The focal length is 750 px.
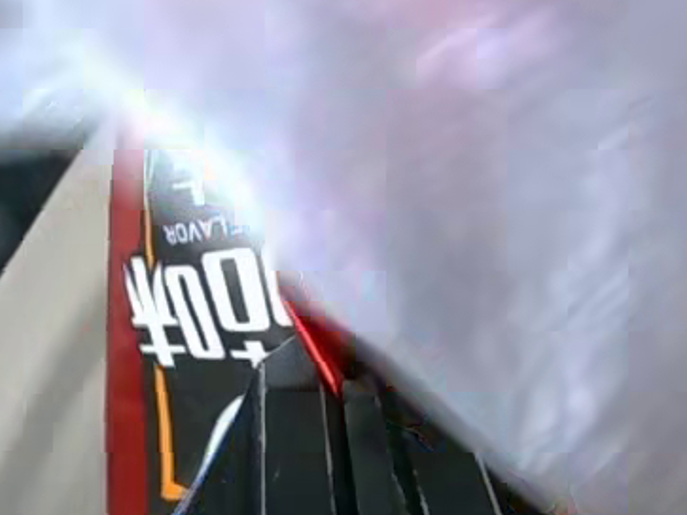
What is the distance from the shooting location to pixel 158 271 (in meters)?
0.12

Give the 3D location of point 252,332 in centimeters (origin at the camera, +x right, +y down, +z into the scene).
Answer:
(-1.4, 1.1, 11.0)

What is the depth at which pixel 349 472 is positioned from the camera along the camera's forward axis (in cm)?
6.5

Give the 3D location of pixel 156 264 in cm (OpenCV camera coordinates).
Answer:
(-3.0, 0.1, 11.9)

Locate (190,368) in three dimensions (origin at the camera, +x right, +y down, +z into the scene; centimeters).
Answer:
(-2.4, 1.8, 11.6)

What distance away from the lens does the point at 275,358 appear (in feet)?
0.24

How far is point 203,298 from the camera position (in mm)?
113

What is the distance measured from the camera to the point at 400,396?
70 millimetres

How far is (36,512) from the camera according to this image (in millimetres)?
367

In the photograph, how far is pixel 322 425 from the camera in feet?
0.21

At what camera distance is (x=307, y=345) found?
7.1 centimetres

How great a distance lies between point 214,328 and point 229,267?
0.01 metres

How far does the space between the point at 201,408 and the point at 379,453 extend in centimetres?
5.7

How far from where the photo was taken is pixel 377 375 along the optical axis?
72 millimetres
